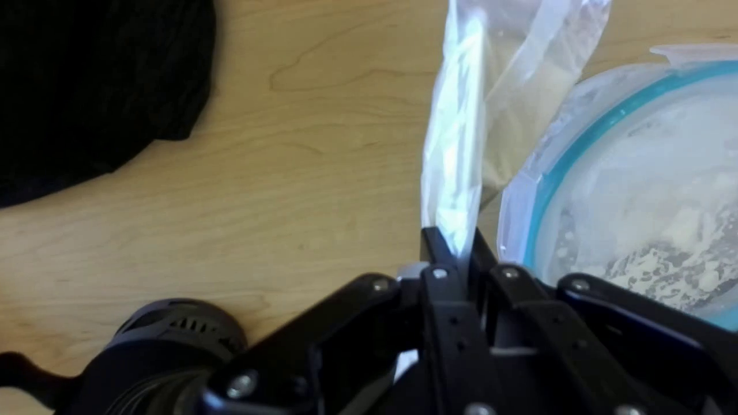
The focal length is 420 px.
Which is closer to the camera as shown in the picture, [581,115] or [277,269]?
[581,115]

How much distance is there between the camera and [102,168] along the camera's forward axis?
0.243 metres

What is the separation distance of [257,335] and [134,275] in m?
0.101

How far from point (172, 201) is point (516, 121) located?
0.227 metres

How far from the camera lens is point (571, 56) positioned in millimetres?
143

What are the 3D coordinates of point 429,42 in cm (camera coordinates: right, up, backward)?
(3.1, 9.3, -23.7)

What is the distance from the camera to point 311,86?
0.247m

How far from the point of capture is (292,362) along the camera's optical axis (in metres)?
0.090

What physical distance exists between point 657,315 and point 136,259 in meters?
0.307

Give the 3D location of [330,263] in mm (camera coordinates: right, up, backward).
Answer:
(-31, -39, -306)

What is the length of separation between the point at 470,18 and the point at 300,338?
11.2cm

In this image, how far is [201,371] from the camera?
0.254 m

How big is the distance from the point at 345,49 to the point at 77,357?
12.56 inches

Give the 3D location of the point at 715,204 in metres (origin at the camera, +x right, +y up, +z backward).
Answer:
(0.170, 0.002, -0.210)

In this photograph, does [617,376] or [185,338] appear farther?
[185,338]

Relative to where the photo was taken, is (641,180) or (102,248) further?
(102,248)

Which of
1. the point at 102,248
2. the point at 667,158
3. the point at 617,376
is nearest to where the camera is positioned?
the point at 617,376

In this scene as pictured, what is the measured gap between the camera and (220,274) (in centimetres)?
30.7

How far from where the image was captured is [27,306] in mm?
314

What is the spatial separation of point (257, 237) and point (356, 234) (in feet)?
0.225

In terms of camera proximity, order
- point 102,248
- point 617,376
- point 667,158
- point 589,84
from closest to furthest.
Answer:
point 617,376 → point 667,158 → point 589,84 → point 102,248

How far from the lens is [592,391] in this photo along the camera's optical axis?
0.241 ft

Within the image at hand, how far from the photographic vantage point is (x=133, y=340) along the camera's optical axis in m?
0.269
